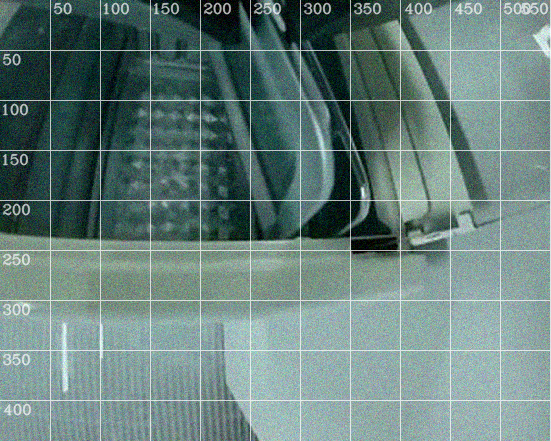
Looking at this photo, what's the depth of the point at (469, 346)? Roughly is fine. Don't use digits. Twelve centimetres.
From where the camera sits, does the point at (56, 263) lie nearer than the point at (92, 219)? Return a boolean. True
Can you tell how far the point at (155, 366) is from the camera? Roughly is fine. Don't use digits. Seventy-five centimetres.
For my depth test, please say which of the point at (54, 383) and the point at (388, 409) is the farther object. The point at (54, 383).
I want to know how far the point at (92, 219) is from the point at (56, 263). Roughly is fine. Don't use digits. Twenty-five centimetres.
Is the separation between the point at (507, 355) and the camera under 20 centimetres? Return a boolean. True
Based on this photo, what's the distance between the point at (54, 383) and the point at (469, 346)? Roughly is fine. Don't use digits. Ninety-nine centimetres.
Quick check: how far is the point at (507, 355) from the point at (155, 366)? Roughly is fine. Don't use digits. Eighty-eight centimetres.
